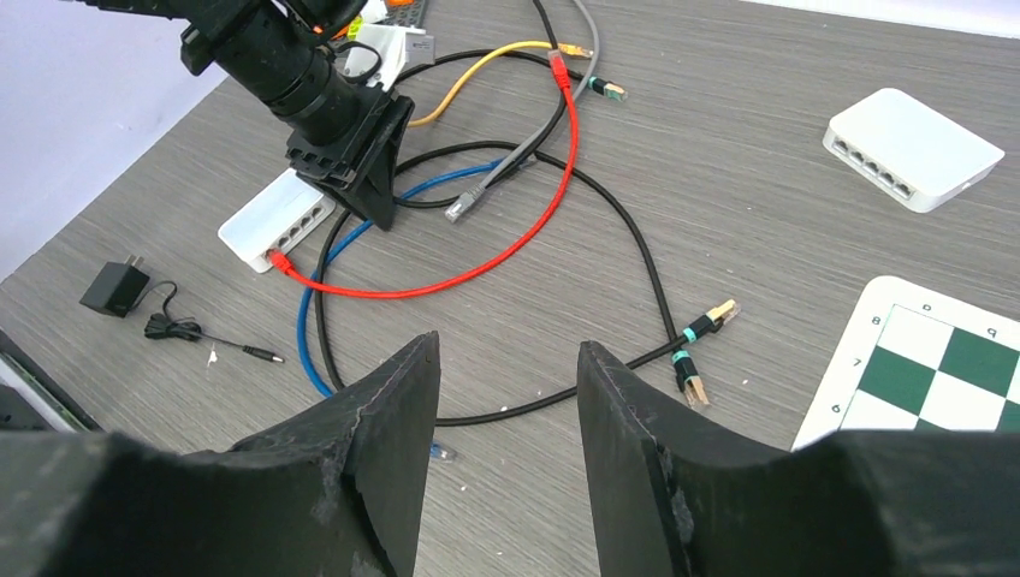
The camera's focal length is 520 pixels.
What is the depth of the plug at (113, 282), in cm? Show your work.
True span ≈ 4.2 cm
Edges: (99, 273), (137, 298)
Span in pixels = √((137 − 99)² + (298 − 273)²) = 45 px
Distance from the camera = focal length × true span ÷ span in pixels = 520 × 4.2 ÷ 45 = 48.5 cm
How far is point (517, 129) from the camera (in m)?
0.534
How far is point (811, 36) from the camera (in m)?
0.515
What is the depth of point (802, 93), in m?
0.482
